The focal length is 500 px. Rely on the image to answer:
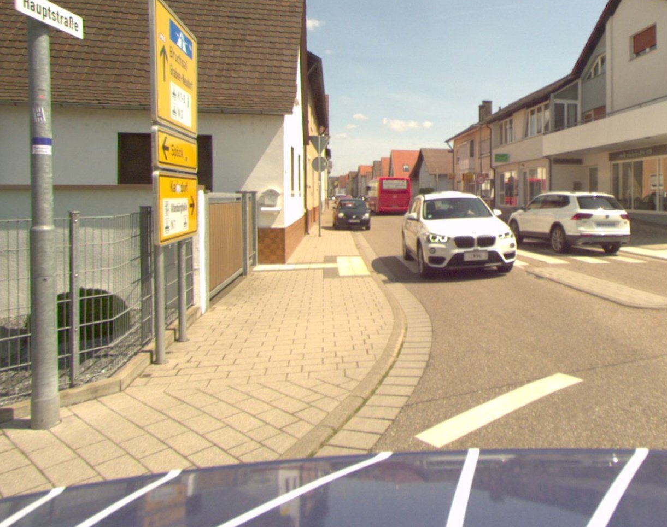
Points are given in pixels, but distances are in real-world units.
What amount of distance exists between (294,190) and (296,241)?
148cm

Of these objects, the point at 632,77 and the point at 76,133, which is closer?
the point at 76,133

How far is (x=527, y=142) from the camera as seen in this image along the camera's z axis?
25695mm

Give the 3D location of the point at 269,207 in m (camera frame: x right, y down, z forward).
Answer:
(-1.24, -1.26, 11.71)

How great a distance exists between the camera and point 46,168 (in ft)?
38.8

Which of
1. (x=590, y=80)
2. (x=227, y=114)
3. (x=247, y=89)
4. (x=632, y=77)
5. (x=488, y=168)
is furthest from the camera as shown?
(x=488, y=168)

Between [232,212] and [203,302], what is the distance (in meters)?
2.50

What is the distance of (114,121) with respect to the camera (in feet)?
38.2

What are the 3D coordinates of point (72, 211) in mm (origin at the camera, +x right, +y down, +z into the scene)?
(-2934, -679, 7036)

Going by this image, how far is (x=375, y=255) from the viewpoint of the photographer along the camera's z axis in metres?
14.4

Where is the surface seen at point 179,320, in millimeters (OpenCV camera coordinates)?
(-1680, 635, 6825)

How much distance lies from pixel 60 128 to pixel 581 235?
1139cm

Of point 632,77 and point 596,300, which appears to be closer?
point 596,300

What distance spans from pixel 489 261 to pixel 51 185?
8906 mm

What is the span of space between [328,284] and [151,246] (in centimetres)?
470

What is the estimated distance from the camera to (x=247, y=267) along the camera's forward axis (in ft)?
37.5

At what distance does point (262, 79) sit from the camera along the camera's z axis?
1227cm

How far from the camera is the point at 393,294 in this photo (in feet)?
28.7

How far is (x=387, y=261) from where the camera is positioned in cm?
1308

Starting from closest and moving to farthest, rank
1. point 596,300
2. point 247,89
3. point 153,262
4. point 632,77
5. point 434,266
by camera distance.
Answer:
1. point 153,262
2. point 596,300
3. point 434,266
4. point 247,89
5. point 632,77

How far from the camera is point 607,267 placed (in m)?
10.2

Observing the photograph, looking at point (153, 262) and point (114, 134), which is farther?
point (114, 134)

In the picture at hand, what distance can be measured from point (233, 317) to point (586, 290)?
5410 mm
